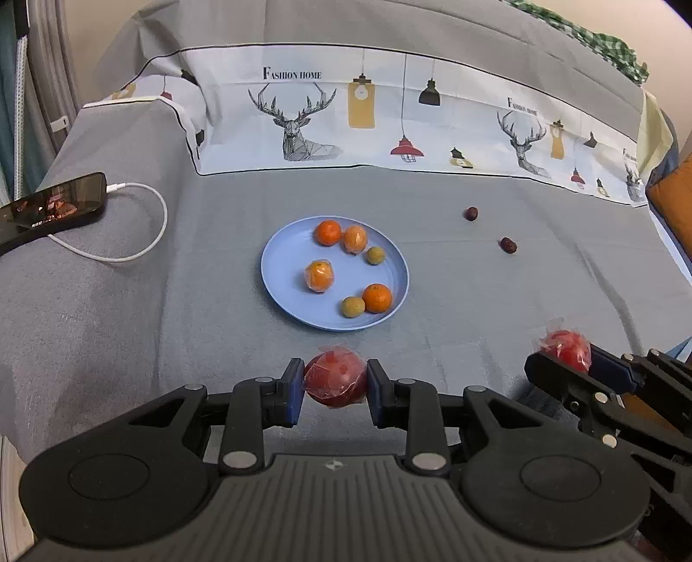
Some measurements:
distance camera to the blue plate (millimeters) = 461
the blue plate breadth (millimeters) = 203
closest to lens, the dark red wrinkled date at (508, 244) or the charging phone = charging phone
